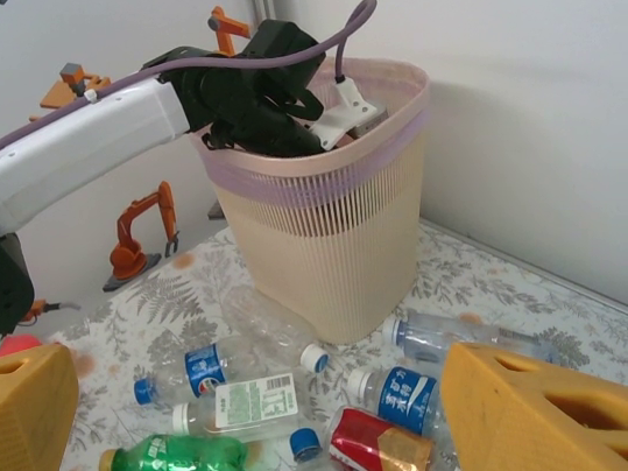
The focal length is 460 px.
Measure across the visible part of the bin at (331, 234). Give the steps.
True size ≈ 25.1 cm
Edges: (239, 248), (423, 167)
Size in pixels = √((423 − 239)² + (248 − 167)²) = 201 px
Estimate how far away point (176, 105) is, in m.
0.391
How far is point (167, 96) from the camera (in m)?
0.384
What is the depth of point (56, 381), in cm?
8.6
